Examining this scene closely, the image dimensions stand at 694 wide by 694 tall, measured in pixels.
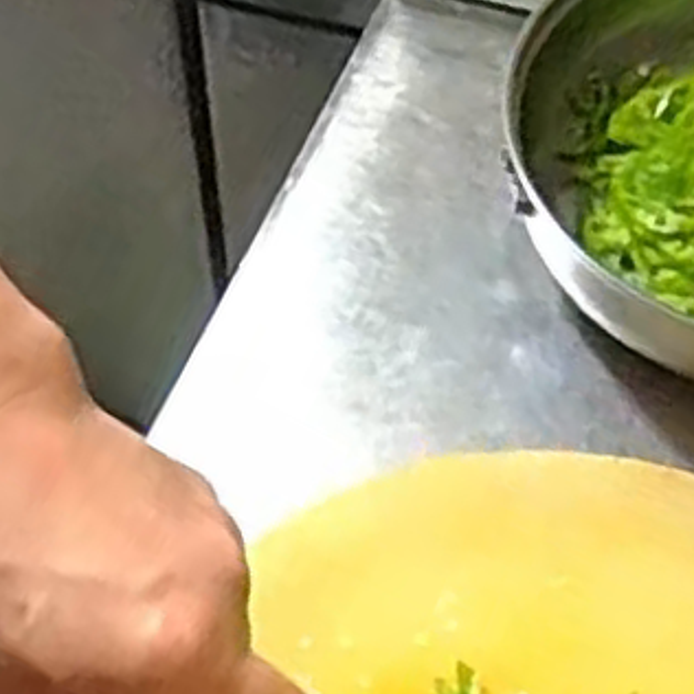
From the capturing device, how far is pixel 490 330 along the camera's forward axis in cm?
61.7

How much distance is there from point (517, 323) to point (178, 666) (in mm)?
301

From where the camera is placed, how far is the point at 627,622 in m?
0.505

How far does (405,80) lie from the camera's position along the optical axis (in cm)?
71.6

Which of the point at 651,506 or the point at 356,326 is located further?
the point at 356,326

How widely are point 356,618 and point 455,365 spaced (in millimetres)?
138

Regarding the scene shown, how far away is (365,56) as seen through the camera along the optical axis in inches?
28.73

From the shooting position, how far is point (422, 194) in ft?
2.213

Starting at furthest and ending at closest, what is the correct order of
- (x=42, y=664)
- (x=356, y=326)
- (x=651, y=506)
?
(x=356, y=326) > (x=651, y=506) > (x=42, y=664)

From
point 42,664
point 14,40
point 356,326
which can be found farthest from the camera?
point 14,40

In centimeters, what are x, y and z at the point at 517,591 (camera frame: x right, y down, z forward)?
(6.3, 9.0, 51.0)

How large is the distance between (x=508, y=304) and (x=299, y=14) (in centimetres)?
28.9

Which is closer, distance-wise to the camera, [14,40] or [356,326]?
[356,326]

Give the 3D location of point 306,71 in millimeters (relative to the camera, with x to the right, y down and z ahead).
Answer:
(-27, -179, 876)

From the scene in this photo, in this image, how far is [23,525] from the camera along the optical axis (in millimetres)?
368

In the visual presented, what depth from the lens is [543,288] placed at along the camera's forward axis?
0.638 meters

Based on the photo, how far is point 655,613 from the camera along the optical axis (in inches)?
19.93

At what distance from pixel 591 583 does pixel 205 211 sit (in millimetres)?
582

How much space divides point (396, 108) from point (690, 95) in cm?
15.5

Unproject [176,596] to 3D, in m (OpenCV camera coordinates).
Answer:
(-0.044, 0.064, 0.370)

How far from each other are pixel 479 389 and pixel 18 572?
0.286 meters

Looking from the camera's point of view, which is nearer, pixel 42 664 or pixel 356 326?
pixel 42 664

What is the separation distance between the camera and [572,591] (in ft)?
1.674
